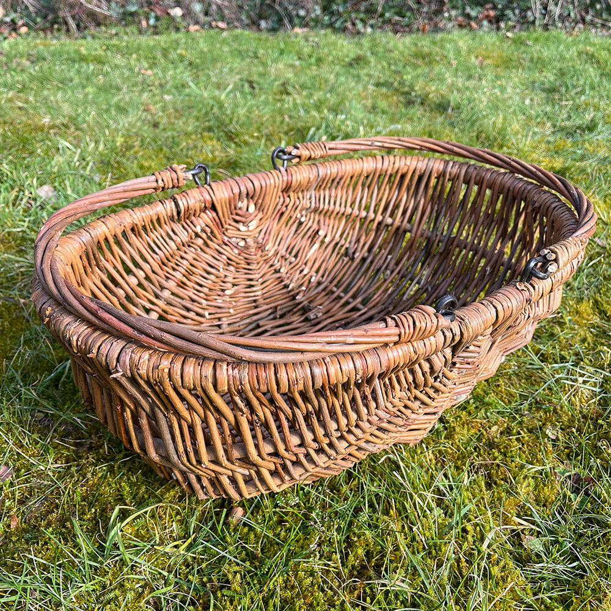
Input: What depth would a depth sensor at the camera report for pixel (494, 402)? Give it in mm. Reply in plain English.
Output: Pixel (494, 402) sits 843mm from the camera.
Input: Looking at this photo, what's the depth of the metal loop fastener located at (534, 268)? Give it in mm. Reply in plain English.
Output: The metal loop fastener located at (534, 268) lies at roughly 697mm from the camera.
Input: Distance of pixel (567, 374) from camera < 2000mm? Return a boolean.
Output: true
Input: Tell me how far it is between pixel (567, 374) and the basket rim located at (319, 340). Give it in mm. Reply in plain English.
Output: From pixel (567, 374) to the basket rim located at (319, 340) it is 411mm.
